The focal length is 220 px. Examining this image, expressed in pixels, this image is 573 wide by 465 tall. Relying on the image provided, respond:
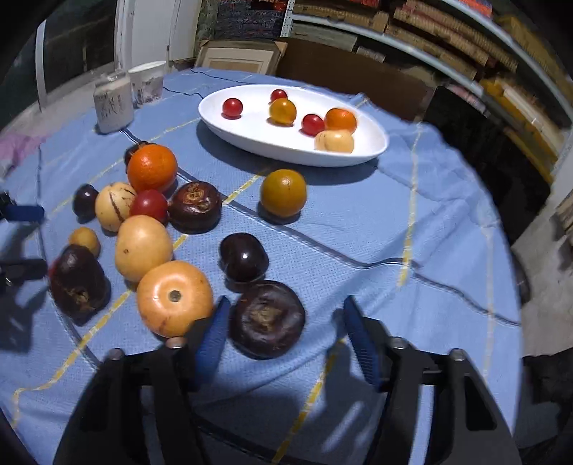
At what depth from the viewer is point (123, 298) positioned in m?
0.11

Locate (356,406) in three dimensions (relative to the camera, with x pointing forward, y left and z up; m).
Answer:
(0.101, -0.041, -0.098)

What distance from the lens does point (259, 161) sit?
0.22 metres

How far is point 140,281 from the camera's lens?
0.329 feet

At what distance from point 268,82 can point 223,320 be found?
1.852 feet

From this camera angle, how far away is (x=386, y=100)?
36.20 inches

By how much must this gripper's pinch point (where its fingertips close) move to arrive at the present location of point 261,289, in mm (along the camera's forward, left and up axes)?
(-14, 15, 12)

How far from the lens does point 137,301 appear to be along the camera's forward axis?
9.5 centimetres

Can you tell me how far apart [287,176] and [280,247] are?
2.07 inches

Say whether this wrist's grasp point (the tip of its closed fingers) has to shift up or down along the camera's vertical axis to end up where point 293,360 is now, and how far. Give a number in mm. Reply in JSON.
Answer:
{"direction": "down", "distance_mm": 26}

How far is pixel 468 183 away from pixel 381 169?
236 mm

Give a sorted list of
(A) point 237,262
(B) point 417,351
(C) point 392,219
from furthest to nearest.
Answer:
1. (C) point 392,219
2. (A) point 237,262
3. (B) point 417,351

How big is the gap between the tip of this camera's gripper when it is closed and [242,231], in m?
0.07

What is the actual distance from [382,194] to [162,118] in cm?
33.1

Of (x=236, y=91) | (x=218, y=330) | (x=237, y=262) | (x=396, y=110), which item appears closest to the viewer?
(x=218, y=330)

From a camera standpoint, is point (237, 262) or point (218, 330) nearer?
point (218, 330)

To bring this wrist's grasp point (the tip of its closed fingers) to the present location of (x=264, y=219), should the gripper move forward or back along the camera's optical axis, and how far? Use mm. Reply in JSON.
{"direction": "forward", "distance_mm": 45}

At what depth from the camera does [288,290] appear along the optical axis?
11.9cm

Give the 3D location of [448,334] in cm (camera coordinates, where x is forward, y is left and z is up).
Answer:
(13.5, -13.2, -7.5)

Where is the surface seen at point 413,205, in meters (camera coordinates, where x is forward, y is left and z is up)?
(0.230, -0.149, 0.046)

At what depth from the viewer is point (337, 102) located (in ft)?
1.06

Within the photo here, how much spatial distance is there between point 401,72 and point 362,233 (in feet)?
3.91

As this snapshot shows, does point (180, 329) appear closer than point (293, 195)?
Yes

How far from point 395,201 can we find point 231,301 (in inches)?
7.95

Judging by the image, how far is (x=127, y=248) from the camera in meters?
0.10

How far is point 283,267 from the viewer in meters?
0.15

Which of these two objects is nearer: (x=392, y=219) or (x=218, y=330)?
(x=218, y=330)
